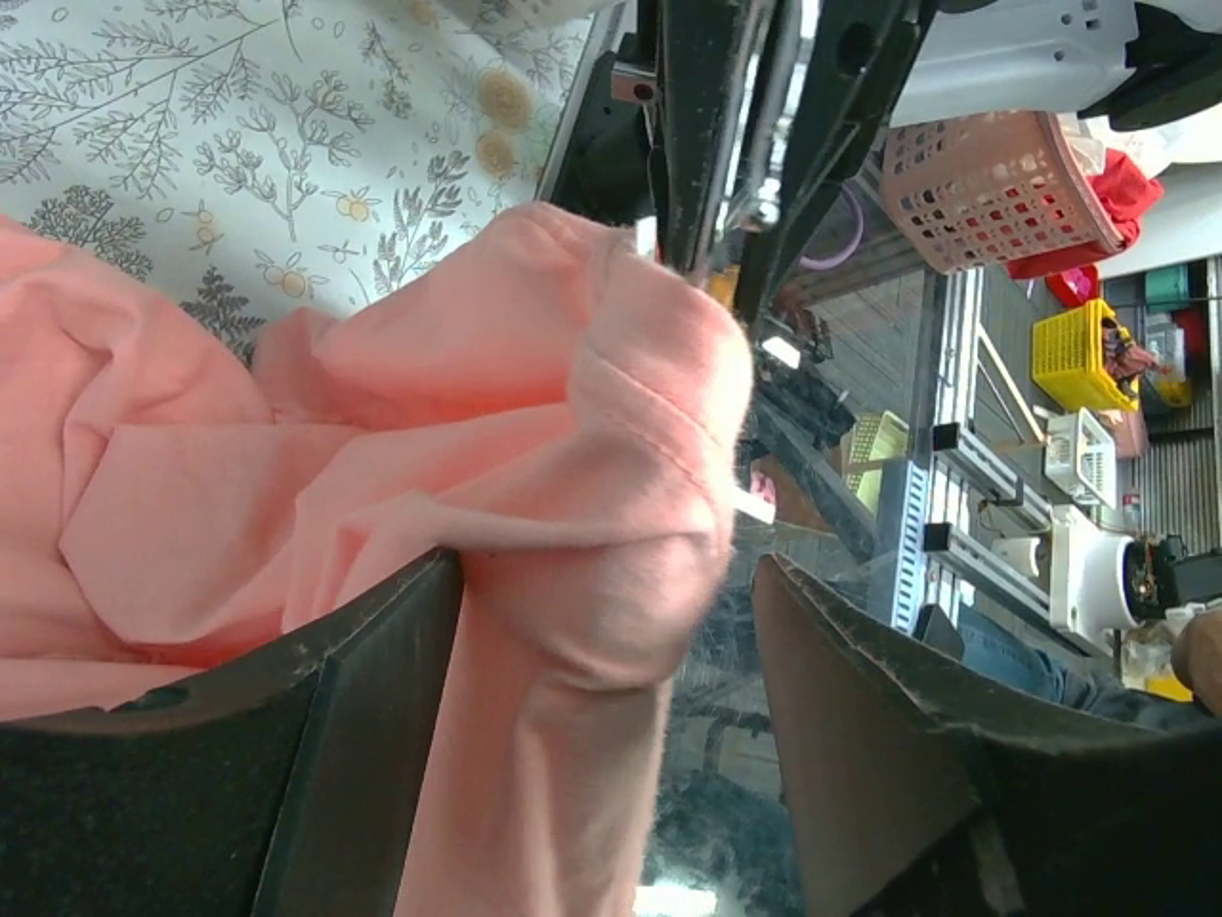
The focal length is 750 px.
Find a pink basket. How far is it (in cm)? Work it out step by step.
Pixel: (982, 190)
Edges: (884, 203), (1085, 179)
Size in pixels = sqrt((1085 - 884)^2 + (203 - 179)^2) = 202 px
Real size: about 18.2 cm
Depth = focal length * real size / size in pixels = 750 * 18.2 / 202 = 67.6 cm
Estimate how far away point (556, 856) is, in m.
0.136
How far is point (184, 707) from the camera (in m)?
0.068
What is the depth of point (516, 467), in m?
0.146
